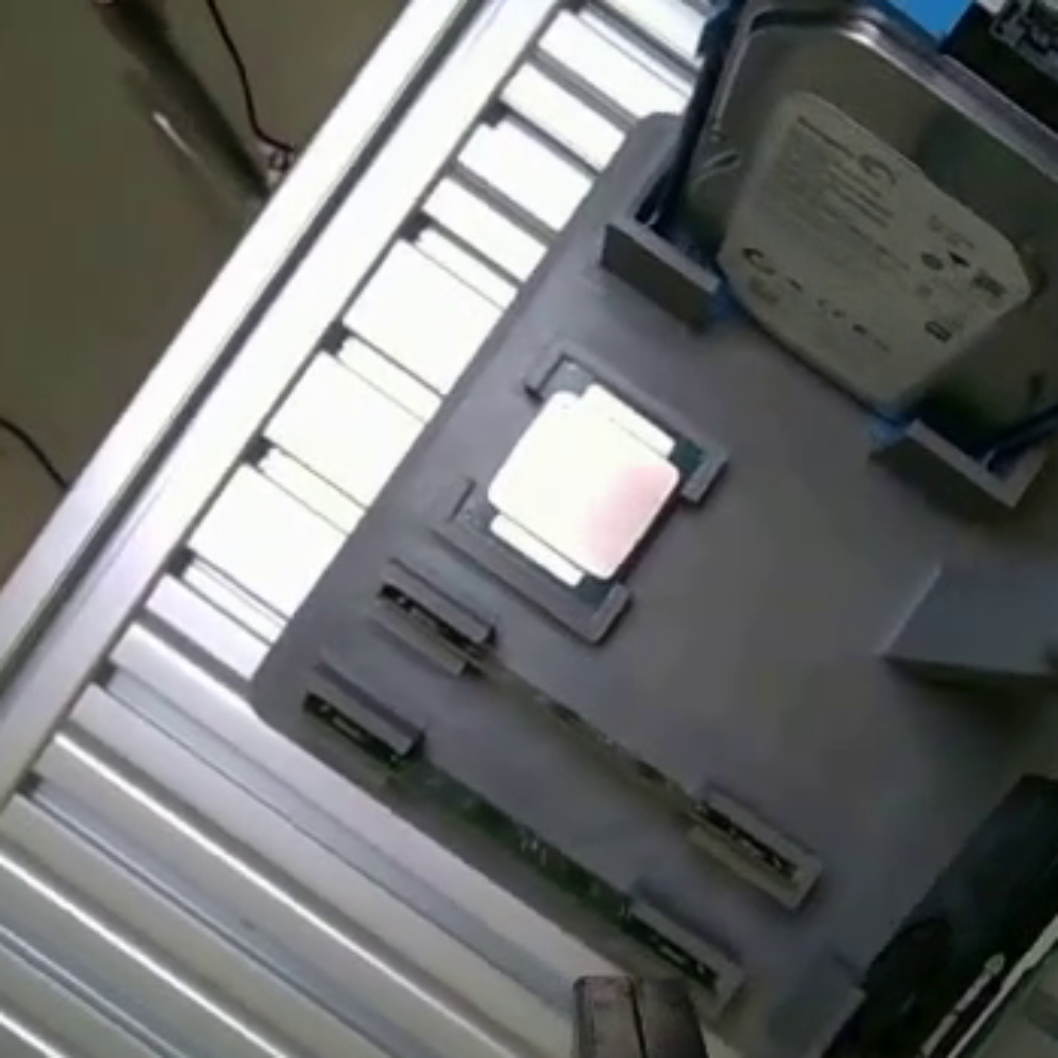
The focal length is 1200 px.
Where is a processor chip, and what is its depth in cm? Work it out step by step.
Pixel: (586, 480)
Edges: (543, 544), (635, 412)
Size in pixels = sqrt((635 - 543)^2 + (544 - 412)^2) = 161 px
True size: about 4.4 cm
Depth = focal length * true size / size in pixels = 1200 * 4.4 / 161 = 32.8 cm
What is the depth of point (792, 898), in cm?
32.2
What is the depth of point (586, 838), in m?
0.344
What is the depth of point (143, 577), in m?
0.352
